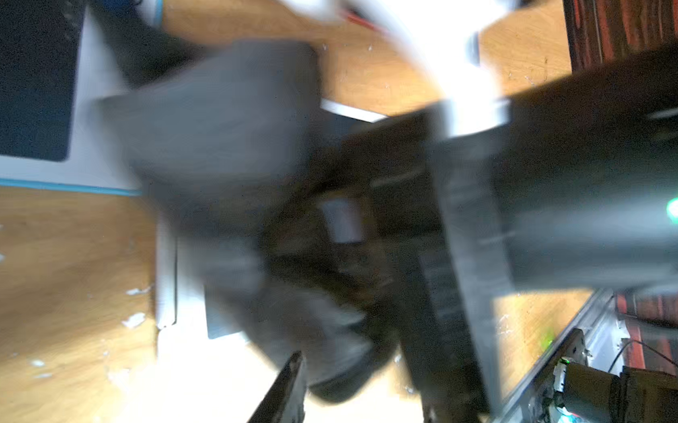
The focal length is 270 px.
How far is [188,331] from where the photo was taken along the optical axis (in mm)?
155

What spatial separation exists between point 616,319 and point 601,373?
0.304 metres

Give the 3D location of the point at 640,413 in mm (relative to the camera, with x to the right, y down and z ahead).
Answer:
(338, 212, 280)

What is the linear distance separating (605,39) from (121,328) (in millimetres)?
783

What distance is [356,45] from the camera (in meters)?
0.224

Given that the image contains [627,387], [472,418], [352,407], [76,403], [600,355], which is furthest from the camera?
[600,355]

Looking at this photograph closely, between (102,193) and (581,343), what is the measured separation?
2.023 ft

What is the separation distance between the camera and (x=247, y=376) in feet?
0.555

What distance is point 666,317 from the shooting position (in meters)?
0.479

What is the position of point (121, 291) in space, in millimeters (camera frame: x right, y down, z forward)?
(-108, 38, 142)

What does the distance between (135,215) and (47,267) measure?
37 millimetres

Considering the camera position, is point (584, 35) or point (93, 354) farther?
point (584, 35)

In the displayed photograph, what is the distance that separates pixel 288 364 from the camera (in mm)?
84

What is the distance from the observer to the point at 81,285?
13.5cm

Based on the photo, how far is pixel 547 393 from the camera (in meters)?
0.345

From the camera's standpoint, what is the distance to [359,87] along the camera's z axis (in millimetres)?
223

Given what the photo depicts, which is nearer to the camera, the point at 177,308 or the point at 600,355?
the point at 177,308

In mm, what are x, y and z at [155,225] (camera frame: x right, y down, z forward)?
(-97, 7, 150)

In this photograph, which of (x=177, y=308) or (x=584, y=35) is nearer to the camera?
(x=177, y=308)

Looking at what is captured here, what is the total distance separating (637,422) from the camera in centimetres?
27.8

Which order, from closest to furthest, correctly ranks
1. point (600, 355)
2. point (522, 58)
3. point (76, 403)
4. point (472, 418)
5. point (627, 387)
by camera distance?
1. point (472, 418)
2. point (76, 403)
3. point (627, 387)
4. point (522, 58)
5. point (600, 355)

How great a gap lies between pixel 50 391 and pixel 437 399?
6.55 inches

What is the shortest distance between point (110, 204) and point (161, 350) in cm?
7.5
